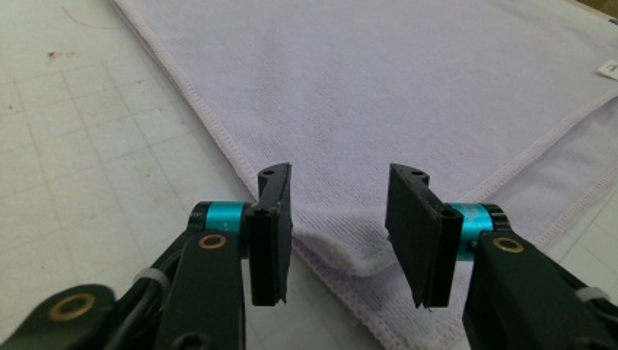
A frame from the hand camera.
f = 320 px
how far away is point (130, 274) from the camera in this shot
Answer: Its depth is about 4.2in.
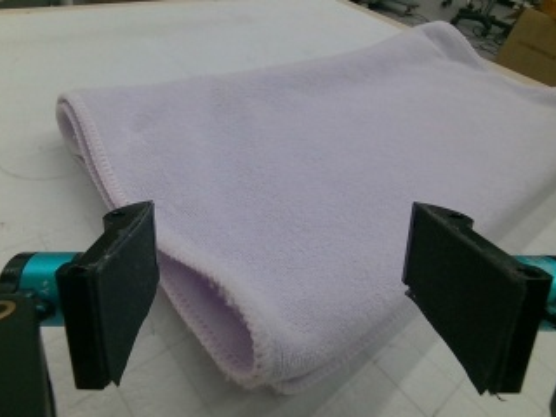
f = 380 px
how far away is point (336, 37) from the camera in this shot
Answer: Its depth is about 16.6in.
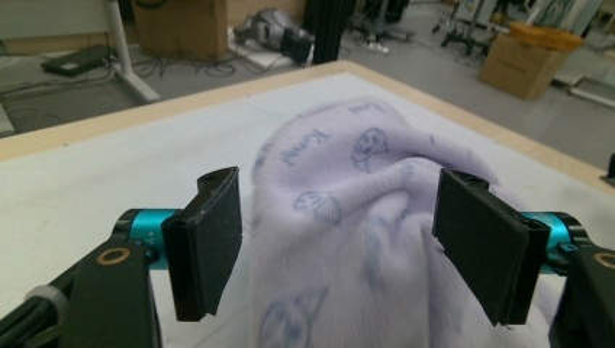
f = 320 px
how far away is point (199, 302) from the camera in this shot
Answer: Its depth is about 2.8in.
